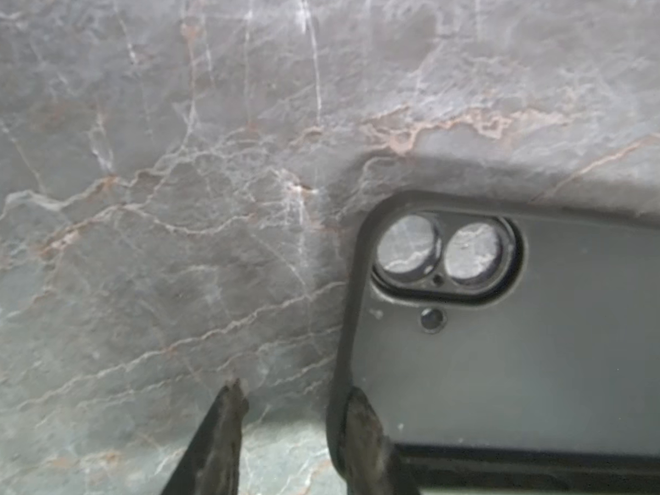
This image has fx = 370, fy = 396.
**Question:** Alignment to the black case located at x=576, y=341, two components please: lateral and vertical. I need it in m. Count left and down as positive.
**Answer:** -0.078, -0.010

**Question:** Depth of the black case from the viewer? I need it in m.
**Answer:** 0.098

